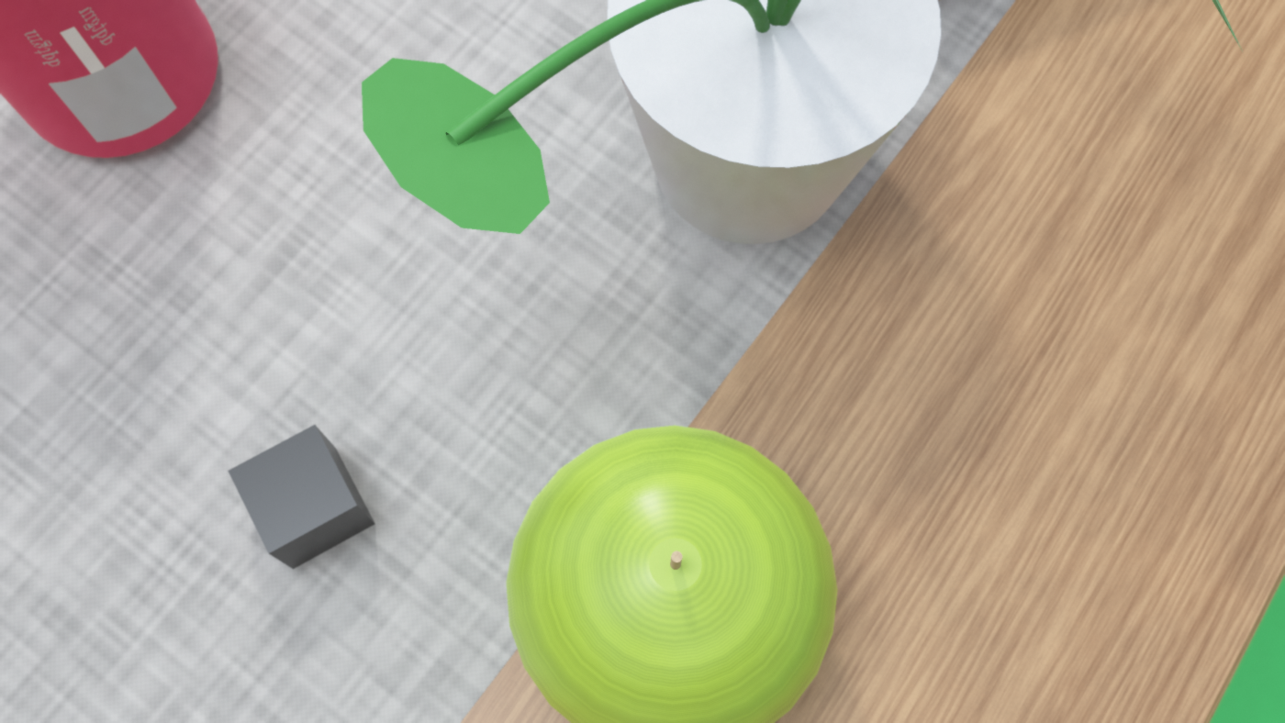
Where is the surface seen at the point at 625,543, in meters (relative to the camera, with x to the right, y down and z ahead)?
(-0.004, 0.042, 0.298)

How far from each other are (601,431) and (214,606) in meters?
0.121

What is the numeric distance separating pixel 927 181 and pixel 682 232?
80 millimetres

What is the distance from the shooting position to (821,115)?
329 mm

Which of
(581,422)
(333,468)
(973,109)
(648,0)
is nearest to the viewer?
(648,0)

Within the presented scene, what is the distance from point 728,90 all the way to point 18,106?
0.213m

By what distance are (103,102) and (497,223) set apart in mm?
192

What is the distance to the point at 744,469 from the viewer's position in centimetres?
31.3

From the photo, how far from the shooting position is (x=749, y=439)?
15.12 inches

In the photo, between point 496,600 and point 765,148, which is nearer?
point 765,148

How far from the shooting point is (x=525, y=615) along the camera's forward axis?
1.016ft

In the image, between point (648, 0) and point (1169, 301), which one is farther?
point (1169, 301)

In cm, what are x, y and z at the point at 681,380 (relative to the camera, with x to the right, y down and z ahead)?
(1.2, 0.6, 38.9)

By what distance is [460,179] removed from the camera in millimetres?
251

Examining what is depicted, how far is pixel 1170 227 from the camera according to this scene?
40.6 cm

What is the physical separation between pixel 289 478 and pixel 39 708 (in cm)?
9.6

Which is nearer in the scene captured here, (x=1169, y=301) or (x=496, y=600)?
(x=496, y=600)

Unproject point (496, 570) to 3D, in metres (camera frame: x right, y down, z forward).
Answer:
(-0.042, 0.060, 0.371)

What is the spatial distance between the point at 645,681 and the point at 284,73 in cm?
24.1

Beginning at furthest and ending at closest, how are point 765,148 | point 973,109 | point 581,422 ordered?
point 973,109, point 581,422, point 765,148

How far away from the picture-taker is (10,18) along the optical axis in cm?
33.3

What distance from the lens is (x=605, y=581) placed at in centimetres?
29.6

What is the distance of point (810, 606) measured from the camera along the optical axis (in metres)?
0.305
